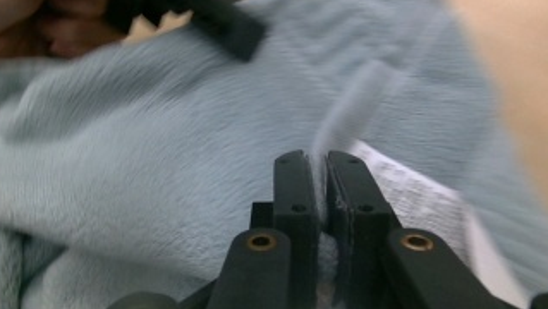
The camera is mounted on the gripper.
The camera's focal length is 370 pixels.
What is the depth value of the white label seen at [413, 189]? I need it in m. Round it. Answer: 0.16 metres
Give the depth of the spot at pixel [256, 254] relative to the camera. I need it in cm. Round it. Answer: 7 centimetres
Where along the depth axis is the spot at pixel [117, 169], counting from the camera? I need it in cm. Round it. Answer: 16 centimetres
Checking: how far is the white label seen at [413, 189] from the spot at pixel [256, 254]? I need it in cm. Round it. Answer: 11 centimetres
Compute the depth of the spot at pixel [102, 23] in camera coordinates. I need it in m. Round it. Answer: 0.21 metres
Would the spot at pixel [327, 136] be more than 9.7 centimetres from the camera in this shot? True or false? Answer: true
